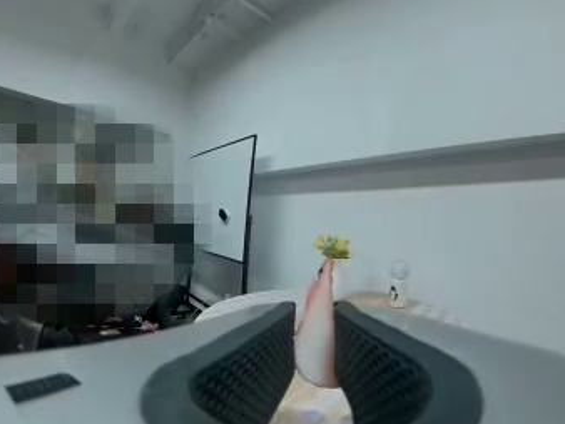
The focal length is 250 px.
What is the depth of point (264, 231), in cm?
205.2
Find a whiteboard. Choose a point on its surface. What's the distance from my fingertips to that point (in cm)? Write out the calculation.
Where the fingertips would meet: pixel (296, 299), depth ≈ 10.7 cm
Whiteboard: pixel (223, 171), depth ≈ 204.9 cm
Ahead = object depth − fingertip depth = 204.9 − 10.7 = 194.2 cm
Right of the fingertips ≈ -73.8 cm
Down from the fingertips ≈ -13.3 cm
Total distance = √(ahead² + right² + down²) = √(194.2² + (-73.8)² + (-13.3)²) = 208.2 cm
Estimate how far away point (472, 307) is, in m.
1.017
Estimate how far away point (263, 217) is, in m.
2.099
